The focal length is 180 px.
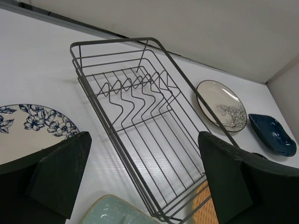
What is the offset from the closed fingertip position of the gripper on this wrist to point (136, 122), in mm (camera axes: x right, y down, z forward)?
(-32, 5, 321)

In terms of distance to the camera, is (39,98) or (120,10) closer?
(39,98)

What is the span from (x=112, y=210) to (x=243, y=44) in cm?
74.4

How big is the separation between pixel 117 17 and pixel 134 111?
33.3cm

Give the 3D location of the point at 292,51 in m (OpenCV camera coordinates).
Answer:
(0.607, -0.273, 0.776)

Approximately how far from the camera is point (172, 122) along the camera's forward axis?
0.521 metres

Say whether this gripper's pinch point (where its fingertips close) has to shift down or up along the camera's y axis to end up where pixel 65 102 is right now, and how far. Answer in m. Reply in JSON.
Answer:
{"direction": "up", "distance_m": 0.045}

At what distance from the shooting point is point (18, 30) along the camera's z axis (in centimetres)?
47.7

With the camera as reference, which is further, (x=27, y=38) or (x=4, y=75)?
(x=27, y=38)

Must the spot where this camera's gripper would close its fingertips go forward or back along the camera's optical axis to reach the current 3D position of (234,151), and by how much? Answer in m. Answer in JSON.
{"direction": "back", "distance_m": 0.053}

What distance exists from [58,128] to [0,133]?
9.7 cm

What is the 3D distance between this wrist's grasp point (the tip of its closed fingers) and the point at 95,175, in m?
0.264

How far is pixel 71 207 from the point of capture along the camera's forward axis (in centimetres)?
11.6

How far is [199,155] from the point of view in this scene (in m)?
0.493

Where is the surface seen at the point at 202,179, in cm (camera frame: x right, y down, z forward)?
(13.1, 16.3, 46.1)

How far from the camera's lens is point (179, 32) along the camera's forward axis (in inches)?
25.84

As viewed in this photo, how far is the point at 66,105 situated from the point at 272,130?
70.3 cm

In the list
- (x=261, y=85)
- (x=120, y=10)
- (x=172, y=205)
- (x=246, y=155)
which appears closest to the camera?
(x=246, y=155)

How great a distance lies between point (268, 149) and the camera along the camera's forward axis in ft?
2.087

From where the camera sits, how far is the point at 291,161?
0.656 m

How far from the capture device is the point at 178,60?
0.702 metres

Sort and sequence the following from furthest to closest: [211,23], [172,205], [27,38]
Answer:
[211,23], [27,38], [172,205]

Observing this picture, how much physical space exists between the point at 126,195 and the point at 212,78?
559mm

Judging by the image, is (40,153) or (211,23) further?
(211,23)

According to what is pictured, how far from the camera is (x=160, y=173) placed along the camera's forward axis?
1.389ft

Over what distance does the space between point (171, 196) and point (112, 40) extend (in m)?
0.406

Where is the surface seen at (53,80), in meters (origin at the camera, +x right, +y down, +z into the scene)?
(-0.235, -0.082, 0.441)
